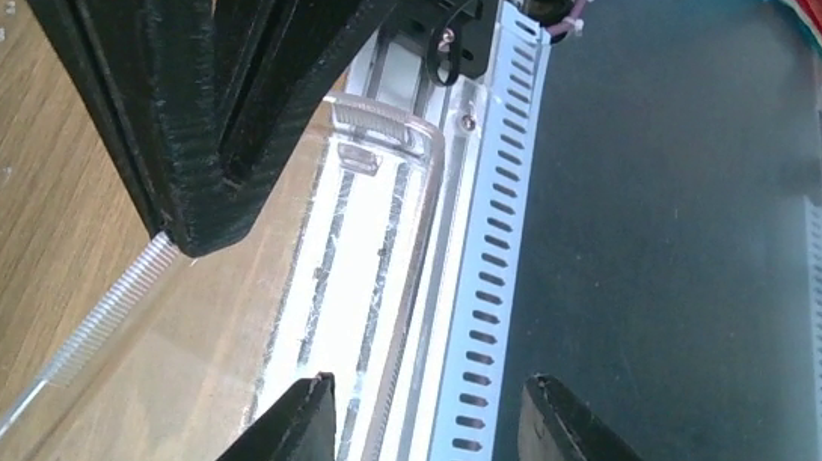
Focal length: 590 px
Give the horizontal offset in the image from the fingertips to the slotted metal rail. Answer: 0.034 m right
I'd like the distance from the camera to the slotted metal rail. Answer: 0.331 m
